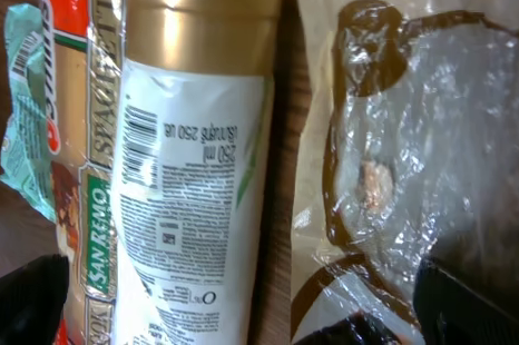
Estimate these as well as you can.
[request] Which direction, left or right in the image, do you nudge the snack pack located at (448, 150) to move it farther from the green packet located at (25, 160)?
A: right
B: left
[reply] A
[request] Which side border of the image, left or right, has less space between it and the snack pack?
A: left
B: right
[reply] B
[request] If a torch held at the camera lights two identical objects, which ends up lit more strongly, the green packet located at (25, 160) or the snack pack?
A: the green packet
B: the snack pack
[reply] B
